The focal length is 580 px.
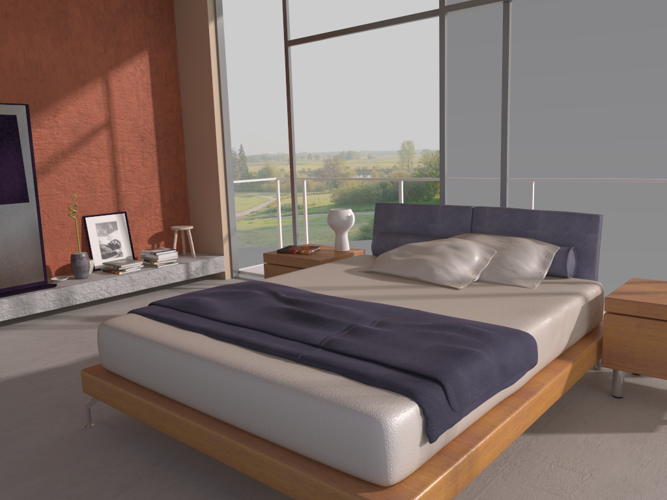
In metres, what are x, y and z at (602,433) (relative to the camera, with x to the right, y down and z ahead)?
(1.28, 0.87, 2.75)

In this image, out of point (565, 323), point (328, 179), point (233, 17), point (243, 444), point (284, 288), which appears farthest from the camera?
point (233, 17)

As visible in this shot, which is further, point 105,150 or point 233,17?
point 233,17

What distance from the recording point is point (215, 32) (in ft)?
19.9

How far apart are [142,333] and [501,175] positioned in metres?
2.84

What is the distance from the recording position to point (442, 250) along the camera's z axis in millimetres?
3582

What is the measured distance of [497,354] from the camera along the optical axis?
2243 mm

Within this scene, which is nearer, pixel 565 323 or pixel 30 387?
pixel 565 323

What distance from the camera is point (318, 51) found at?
22.6m

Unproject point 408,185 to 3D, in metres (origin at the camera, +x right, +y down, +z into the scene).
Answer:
(3.12, -2.68, 24.14)

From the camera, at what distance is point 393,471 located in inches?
70.9

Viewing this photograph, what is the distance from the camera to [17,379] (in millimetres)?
3693

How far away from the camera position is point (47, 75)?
17.6ft

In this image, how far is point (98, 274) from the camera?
560cm

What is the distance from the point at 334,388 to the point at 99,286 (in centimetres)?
399

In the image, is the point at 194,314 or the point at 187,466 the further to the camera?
the point at 194,314

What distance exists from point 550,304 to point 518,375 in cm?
66

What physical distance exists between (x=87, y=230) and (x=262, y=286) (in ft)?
10.3

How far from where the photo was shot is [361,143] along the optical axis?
77.1 feet

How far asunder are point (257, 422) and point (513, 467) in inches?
45.4

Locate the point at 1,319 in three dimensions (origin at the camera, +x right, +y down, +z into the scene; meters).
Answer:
(-2.70, 0.57, 4.71)

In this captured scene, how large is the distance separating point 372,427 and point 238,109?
21.9m

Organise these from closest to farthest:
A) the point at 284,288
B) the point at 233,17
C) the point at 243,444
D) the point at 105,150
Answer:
1. the point at 243,444
2. the point at 284,288
3. the point at 105,150
4. the point at 233,17
